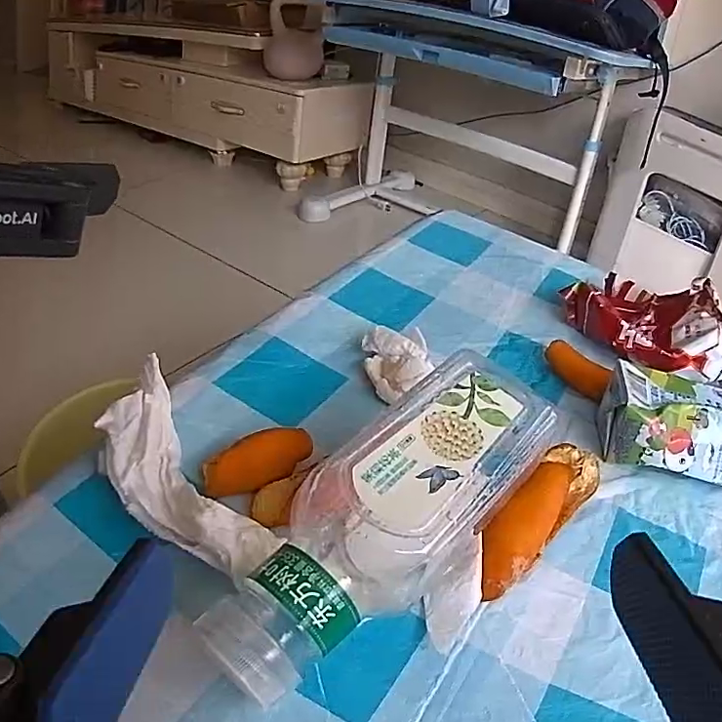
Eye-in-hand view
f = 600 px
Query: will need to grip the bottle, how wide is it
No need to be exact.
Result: 57 mm
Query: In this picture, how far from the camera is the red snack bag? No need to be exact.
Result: 363 mm
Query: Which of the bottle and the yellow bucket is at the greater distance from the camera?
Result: the yellow bucket
